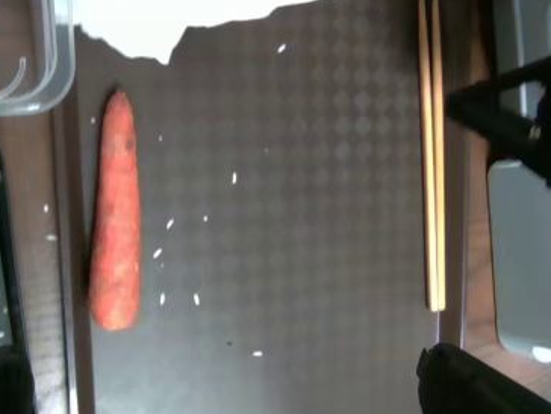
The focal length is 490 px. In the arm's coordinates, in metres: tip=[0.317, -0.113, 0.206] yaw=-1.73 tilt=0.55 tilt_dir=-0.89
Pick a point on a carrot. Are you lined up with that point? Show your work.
Carrot: at (114, 264)
Where the gripper would land: (96, 238)
Offset right in the picture ≈ 0.008 m
Offset up in the picture ≈ -0.014 m
Picture right, in the arm's axes = (cos(yaw), sin(yaw)) = (cos(-1.73), sin(-1.73)) = (-0.159, -0.987)
Picture up, in the arm's axes = (-sin(yaw), cos(yaw)) = (0.987, -0.159)
Move = offset right × picture right + offset up × picture up = 0.008 × (-0.159, -0.987) + (-0.014) × (0.987, -0.159) = (-0.015, -0.006) m
Goal = tip + move = (0.317, -0.113) + (-0.015, -0.006) = (0.302, -0.119) m
Distance to move = √((-0.015)² + (-0.006)²) = 0.016 m
Lined up (within 0.02 m)? 0.016 < 0.02, so yes
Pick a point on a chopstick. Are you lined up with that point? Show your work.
Chopstick: at (433, 299)
Where the gripper would land: (96, 238)
Offset right in the picture ≈ 0.264 m
Offset up in the picture ≈ -0.063 m
Picture right, in the arm's axes = (cos(yaw), sin(yaw)) = (cos(-1.73), sin(-1.73)) = (-0.159, -0.987)
Picture up, in the arm's axes = (-sin(yaw), cos(yaw)) = (0.987, -0.159)
Move = offset right × picture right + offset up × picture up = 0.264 × (-0.159, -0.987) + (-0.063) × (0.987, -0.159) = (-0.104, -0.251) m
Goal = tip + move = (0.317, -0.113) + (-0.104, -0.251) = (0.213, -0.364) m
Distance to move = √((-0.104)² + (-0.251)²) = 0.272 m
Lined up (within 0.02 m)? 0.272 ≥ 0.02, so no
